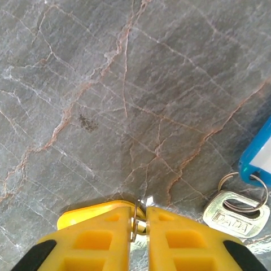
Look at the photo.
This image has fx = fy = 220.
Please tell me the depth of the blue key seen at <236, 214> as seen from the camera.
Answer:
9.0 centimeters
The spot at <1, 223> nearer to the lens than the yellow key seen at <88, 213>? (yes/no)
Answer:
no
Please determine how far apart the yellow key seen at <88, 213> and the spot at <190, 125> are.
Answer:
6.5 centimeters
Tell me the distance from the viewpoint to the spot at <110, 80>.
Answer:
8.6 centimeters
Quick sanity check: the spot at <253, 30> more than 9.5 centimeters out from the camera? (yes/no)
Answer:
no
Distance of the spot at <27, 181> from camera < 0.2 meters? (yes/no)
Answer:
yes
